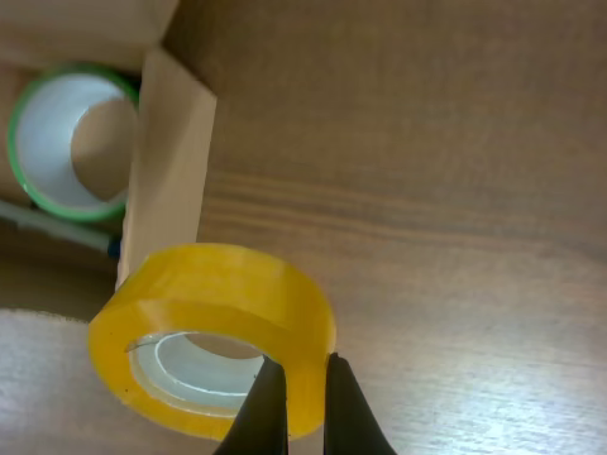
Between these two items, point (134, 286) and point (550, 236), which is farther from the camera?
point (550, 236)

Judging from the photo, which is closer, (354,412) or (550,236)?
(354,412)

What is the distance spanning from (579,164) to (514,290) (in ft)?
0.311

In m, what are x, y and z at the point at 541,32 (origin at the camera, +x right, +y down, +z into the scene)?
(0.158, -0.129, 0.267)

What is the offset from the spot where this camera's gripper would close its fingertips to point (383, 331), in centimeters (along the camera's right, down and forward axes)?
(5.6, 3.9, 19.4)

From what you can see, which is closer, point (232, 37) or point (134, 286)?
point (134, 286)

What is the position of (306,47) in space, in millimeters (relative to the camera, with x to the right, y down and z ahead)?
(2, -122, 277)

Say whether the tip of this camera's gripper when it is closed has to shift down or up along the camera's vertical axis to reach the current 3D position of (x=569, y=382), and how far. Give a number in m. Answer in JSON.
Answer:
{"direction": "down", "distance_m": 0.074}

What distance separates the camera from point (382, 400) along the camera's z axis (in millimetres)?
293

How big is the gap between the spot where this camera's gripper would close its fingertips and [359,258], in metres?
0.195

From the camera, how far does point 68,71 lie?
25.2 centimetres

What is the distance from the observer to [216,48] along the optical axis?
28.0 centimetres

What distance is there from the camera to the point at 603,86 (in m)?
0.267

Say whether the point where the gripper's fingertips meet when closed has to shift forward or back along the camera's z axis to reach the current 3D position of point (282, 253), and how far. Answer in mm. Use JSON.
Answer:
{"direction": "forward", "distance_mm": 194}

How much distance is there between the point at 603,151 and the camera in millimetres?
270

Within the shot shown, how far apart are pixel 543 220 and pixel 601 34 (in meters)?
0.127

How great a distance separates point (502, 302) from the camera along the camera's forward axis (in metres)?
0.282

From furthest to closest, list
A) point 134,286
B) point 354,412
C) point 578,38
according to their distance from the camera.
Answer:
point 578,38, point 134,286, point 354,412

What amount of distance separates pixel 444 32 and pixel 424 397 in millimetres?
252

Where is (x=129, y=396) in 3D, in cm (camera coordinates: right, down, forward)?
(-4.8, 4.7, 11.4)

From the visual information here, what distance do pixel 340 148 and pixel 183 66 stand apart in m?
0.122

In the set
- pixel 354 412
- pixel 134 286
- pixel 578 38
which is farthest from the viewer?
pixel 578 38

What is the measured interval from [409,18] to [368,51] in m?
0.034

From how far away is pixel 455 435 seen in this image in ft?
0.956

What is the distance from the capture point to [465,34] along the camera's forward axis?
10.64 inches

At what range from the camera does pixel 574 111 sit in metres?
0.270

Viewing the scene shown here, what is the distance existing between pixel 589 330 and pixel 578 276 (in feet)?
0.129
